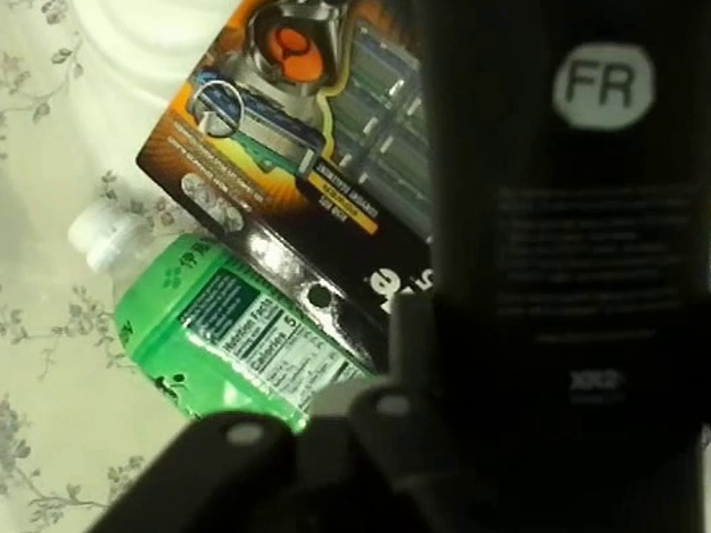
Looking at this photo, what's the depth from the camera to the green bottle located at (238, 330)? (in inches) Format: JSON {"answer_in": 16.3}
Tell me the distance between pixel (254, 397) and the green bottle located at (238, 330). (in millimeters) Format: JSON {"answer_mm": 30}
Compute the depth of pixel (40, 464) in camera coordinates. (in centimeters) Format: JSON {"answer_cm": 52.7}
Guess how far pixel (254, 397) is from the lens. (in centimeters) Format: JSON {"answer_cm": 42.1}
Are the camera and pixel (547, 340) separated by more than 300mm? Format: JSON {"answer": false}
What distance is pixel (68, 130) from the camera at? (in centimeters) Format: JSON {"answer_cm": 45.9}
